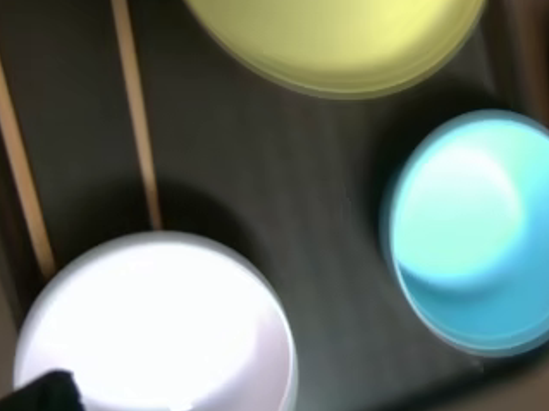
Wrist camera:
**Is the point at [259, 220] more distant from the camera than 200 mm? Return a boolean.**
True

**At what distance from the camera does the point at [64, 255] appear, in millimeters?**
The distance between the lens and the point at [64, 255] is 289 mm.

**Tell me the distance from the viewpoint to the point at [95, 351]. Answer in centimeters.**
The distance between the lens and the point at [95, 351] is 28.7 cm.

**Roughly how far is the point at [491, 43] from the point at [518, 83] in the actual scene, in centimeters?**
As the crow flies, the point at [491, 43] to the point at [518, 83] is 3.0 cm.

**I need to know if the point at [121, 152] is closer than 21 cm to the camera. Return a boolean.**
False

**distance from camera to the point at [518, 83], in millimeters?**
The z-distance from the camera to the point at [518, 83] is 330 mm.

